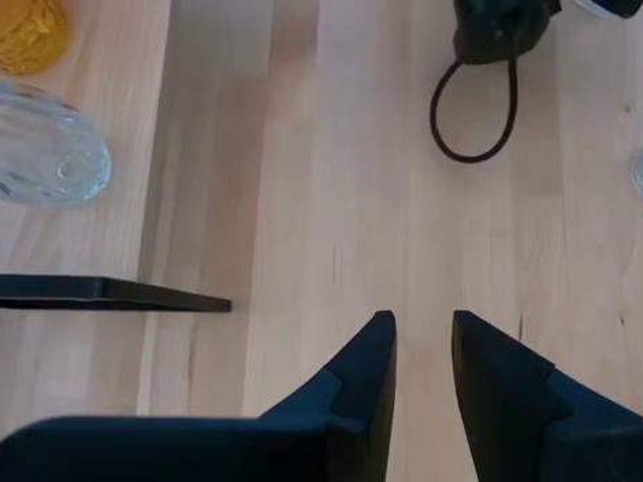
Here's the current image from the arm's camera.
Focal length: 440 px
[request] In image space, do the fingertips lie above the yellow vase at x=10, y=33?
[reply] No.
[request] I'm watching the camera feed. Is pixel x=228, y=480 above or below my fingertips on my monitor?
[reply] Below.
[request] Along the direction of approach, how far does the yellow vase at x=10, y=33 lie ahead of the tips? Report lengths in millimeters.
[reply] 177 mm.
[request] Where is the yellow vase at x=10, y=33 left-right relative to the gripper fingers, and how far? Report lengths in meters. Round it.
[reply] Left: 0.22 m.
